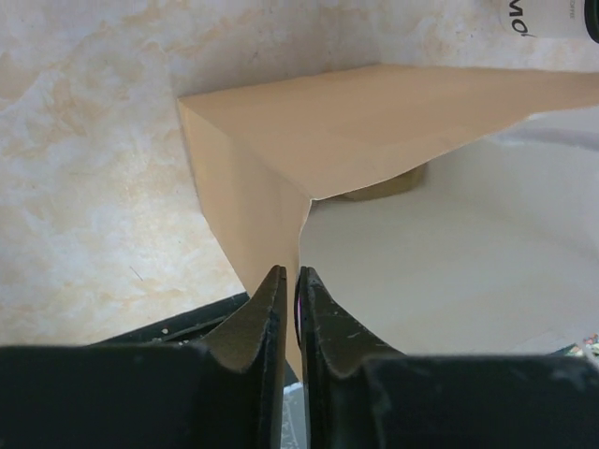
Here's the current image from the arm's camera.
[request] What's nearer the camera in this picture, the spot at (138, 162) or the spot at (418, 299)? Tell me briefly.
[reply] That would be the spot at (418, 299).
[request] Depth to the spot at (44, 90), please. Tell me briefly.
[reply] 30.0 centimeters.
[request] Estimate the distance that separates the spot at (545, 30) and the spot at (358, 68). Tell me briefly.
[reply] Roughly 19.5 centimeters in a straight line.
[request] From this vantage point, how far off is the spot at (358, 68)? Tell me briefly.
[reply] It's 39.3 centimeters away.
[request] Pick the nearer of the spot at (5, 98) and the spot at (545, 30). Tell me briefly.
[reply] The spot at (5, 98) is nearer.
[request] What distance separates the spot at (51, 300) from the camera? Tell me briefly.
[reply] 35.7 centimeters, roughly.
